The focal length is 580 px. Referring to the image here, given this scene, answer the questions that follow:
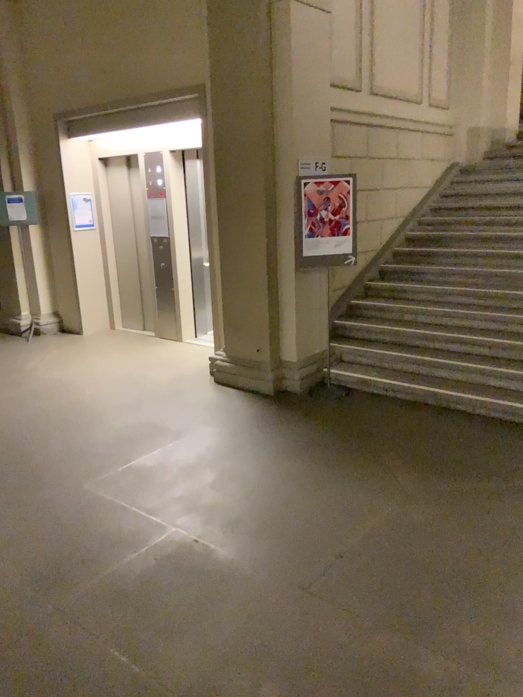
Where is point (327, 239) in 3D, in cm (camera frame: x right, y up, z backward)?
(54, 82, -466)

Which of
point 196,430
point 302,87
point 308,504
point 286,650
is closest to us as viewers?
point 286,650

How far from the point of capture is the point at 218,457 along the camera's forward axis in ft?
12.6

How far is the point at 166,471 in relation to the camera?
12.0ft

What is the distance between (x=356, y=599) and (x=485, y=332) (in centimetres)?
309

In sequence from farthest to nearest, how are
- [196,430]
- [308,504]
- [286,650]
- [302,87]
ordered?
[302,87] → [196,430] → [308,504] → [286,650]

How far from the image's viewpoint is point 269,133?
462 cm

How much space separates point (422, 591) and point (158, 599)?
114 centimetres

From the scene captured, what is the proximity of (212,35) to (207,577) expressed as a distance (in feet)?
13.5

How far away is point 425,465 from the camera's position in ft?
11.8

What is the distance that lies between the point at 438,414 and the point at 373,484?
1251 millimetres

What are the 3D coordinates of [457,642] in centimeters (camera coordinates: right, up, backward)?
(76, -116, -221)

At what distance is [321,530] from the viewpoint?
9.68ft

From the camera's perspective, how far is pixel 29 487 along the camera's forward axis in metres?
3.50

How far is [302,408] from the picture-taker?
467 centimetres

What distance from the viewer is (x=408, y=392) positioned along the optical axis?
4750 mm

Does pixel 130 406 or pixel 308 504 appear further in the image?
pixel 130 406

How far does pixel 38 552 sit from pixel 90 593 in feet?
1.56

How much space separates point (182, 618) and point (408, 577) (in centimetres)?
101

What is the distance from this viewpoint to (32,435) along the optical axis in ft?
14.0

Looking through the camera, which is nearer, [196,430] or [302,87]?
[196,430]

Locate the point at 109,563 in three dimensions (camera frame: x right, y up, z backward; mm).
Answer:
(-721, -1062, -2750)
